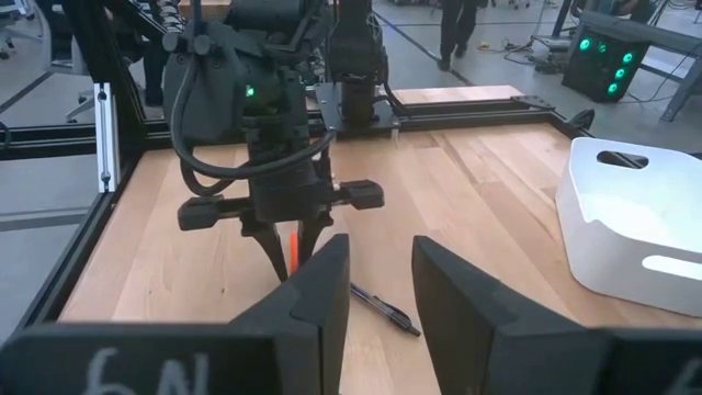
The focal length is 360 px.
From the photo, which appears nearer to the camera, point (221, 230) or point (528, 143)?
point (221, 230)

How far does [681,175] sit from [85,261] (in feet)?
2.267

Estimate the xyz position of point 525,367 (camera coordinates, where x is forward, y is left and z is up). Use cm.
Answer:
(5.1, -2.5, -2.5)

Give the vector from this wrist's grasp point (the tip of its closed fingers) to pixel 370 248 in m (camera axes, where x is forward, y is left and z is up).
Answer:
(0.293, -0.011, -0.041)

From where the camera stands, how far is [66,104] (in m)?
2.608

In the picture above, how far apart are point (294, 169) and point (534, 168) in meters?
0.429

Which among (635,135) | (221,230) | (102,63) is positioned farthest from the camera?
(635,135)

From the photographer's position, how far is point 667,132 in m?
2.668

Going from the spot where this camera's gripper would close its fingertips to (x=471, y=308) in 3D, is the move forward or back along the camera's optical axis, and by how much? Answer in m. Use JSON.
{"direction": "back", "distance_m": 0.042}

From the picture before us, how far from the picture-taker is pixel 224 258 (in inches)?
15.17

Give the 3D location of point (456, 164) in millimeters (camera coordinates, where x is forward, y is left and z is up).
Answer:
(551, -163, 49)

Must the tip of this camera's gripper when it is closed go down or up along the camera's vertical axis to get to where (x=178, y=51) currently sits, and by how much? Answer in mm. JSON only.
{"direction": "up", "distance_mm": 114}

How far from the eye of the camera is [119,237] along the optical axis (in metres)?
0.407

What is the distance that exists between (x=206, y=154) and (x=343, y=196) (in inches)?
12.56

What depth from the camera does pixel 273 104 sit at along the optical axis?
0.269m

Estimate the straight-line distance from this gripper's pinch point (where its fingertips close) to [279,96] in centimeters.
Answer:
19.6

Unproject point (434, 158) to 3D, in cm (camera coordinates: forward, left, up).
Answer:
(56.5, -13.2, 5.9)

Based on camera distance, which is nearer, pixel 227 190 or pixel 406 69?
pixel 227 190

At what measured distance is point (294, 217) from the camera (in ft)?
0.916

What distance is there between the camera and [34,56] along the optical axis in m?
3.416

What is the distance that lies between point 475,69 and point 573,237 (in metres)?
3.612

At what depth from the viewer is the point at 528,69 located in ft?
11.919

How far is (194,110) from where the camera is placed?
241mm

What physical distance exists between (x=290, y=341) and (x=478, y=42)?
4.848m

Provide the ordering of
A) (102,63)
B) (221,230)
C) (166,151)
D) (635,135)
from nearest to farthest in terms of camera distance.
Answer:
(221,230), (102,63), (166,151), (635,135)

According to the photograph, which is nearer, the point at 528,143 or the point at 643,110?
the point at 528,143

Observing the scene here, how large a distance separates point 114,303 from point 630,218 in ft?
1.949
